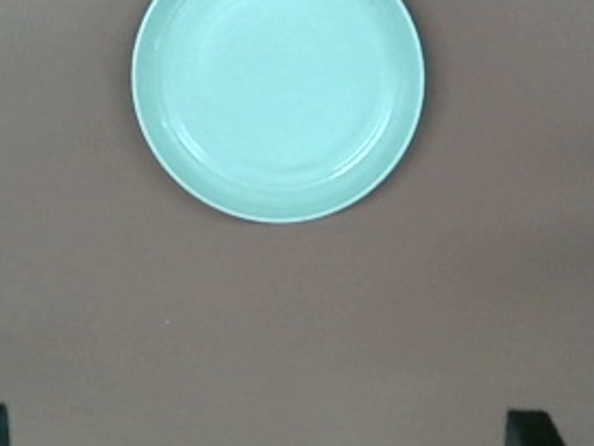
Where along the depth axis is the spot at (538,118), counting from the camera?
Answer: 59.2 centimeters
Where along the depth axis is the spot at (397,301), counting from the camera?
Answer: 63.8 centimeters
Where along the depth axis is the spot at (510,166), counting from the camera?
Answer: 60.3 centimeters
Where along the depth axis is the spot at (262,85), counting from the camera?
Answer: 58.8 centimeters
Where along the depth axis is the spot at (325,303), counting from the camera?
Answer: 64.2 centimeters
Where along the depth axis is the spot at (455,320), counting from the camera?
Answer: 64.1 centimeters
